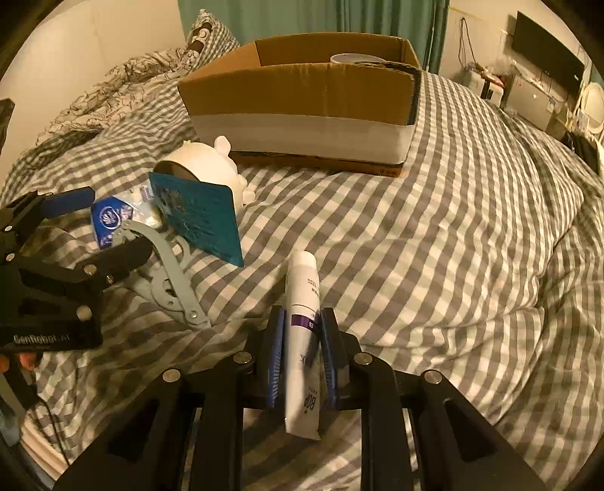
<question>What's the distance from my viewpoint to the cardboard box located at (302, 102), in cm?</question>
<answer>15.3 centimeters.</answer>
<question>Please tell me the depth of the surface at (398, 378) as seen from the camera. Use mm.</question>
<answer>68 millimeters.</answer>
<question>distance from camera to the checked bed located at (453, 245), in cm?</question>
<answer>15.6 centimeters.</answer>
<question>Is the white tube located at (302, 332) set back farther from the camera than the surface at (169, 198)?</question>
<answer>No.</answer>
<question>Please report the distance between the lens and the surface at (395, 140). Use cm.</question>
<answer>16.3 centimeters.</answer>
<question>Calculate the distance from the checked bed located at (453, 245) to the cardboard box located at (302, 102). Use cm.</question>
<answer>16.3 centimeters.</answer>
